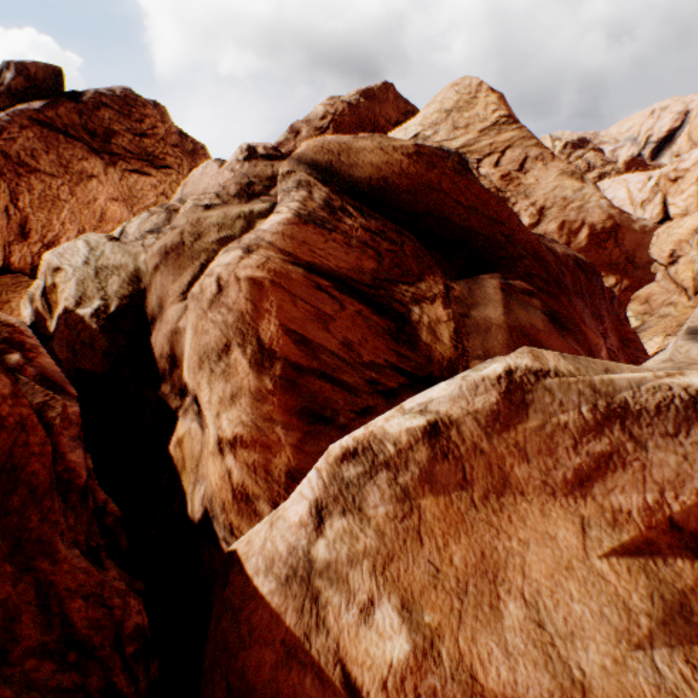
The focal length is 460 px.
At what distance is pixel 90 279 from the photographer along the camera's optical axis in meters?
11.3

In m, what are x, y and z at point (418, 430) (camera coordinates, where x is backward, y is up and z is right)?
(-4.25, -0.76, 0.65)

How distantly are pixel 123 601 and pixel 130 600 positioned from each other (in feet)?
0.61

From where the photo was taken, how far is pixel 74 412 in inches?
251

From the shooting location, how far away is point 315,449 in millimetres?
6466

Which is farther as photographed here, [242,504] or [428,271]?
[428,271]

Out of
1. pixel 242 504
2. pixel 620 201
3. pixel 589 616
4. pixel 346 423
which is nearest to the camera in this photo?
pixel 589 616

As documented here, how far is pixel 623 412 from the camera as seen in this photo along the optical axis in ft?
12.3

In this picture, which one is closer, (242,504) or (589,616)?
(589,616)

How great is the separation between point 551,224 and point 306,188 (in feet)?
95.8

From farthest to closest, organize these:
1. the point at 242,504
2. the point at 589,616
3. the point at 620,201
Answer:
the point at 620,201 > the point at 242,504 > the point at 589,616

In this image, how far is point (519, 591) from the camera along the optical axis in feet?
12.1

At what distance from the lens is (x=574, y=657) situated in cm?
340

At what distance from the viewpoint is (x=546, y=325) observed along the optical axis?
28.8ft

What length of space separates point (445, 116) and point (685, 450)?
44.4 metres

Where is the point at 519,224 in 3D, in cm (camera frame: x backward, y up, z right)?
(-1058, 295, 401)

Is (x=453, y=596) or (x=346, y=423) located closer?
(x=453, y=596)

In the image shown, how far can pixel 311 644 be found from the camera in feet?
12.0

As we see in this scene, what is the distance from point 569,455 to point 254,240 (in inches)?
245

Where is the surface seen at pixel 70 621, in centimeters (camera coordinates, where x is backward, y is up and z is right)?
(-433, -251, -257)

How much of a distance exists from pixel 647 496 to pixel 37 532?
5567 millimetres

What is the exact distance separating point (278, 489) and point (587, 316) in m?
8.14

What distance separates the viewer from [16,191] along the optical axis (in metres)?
25.4
